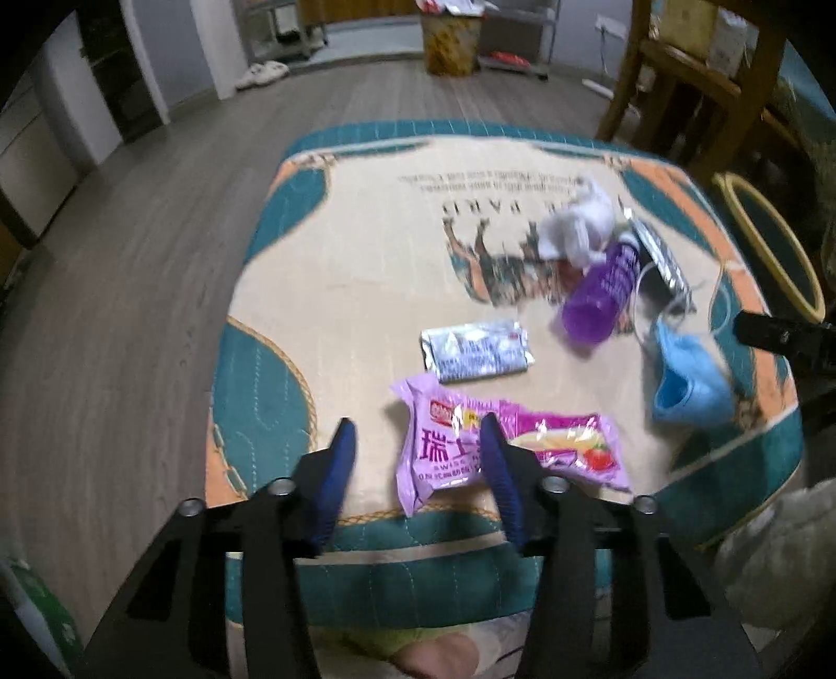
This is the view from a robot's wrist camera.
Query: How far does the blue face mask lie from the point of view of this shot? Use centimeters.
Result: 13.5 centimetres.
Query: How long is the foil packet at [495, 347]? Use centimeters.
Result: 5.7 centimetres.
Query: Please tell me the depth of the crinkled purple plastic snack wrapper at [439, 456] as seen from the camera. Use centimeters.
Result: 12.6 centimetres.
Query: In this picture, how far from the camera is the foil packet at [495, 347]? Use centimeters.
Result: 16.7 centimetres.
